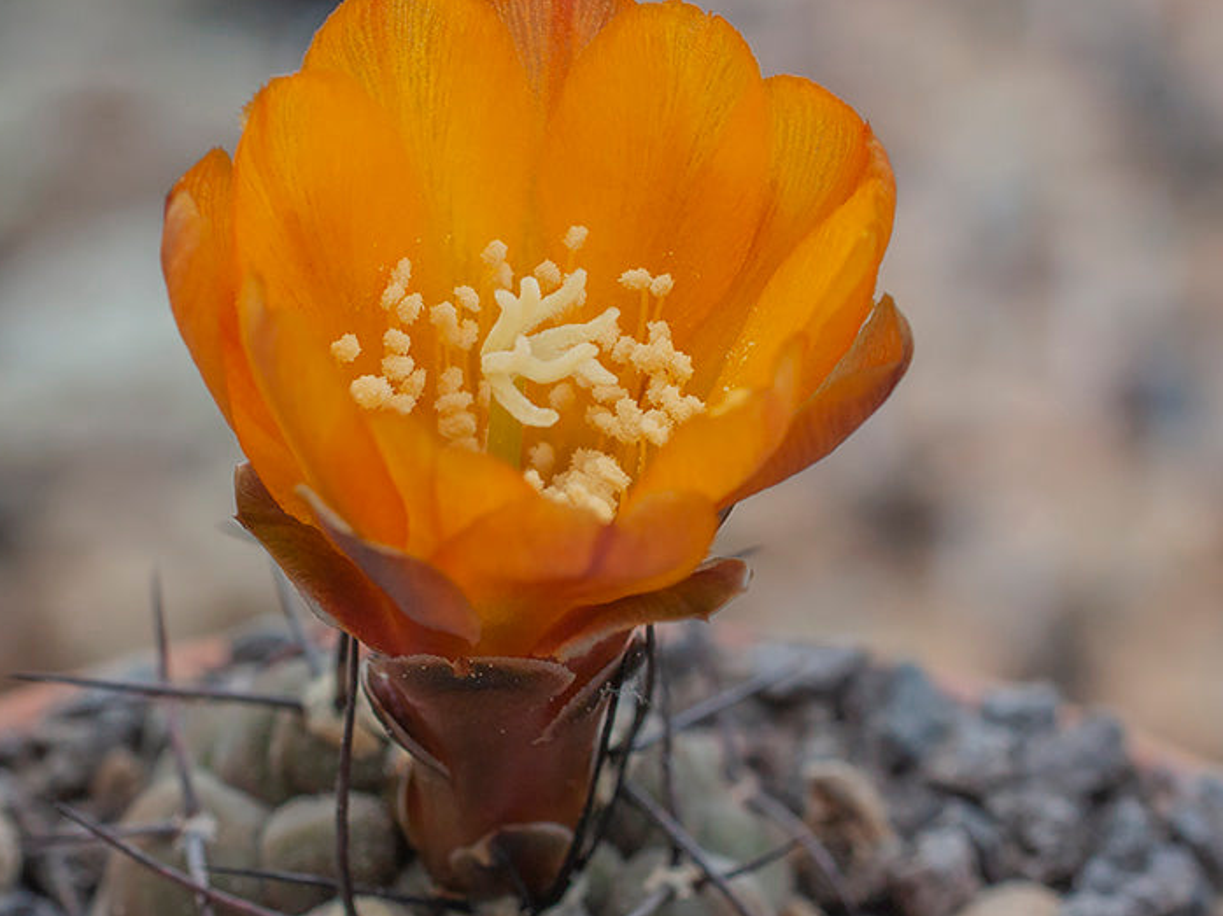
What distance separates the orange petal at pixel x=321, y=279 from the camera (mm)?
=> It's 125 millimetres away.
